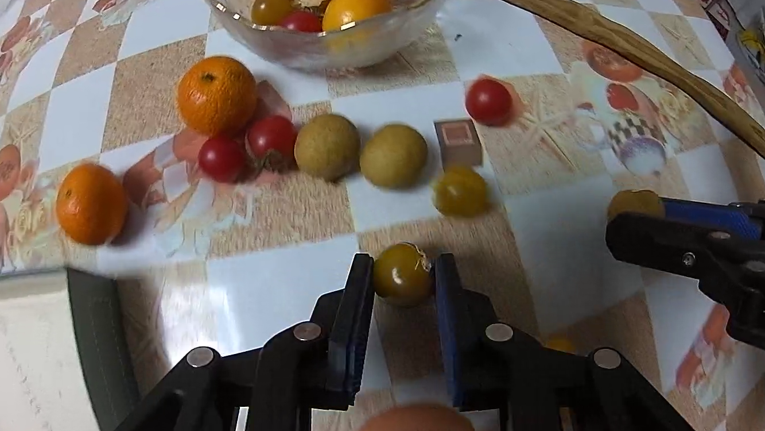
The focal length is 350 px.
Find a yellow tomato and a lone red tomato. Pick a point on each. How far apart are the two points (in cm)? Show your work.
Yellow tomato: pixel (402, 282), depth: about 10.9 cm
Lone red tomato: pixel (489, 100), depth: about 15.1 cm
Gap in the image plane: about 7.7 cm
Depth gap = 15.1 - 10.9 = 4.2 cm
Distance = sqrt(gap in the image plane^2 + depth gap^2) = sqrt(7.7^2 + 4.2^2) = 8.8 cm
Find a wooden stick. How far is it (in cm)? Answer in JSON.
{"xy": [620, 37], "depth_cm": 19.3}
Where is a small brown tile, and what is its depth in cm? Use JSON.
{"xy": [457, 141], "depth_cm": 16.1}
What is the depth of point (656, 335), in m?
0.135
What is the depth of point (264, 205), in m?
0.141
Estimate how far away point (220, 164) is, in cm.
13.0
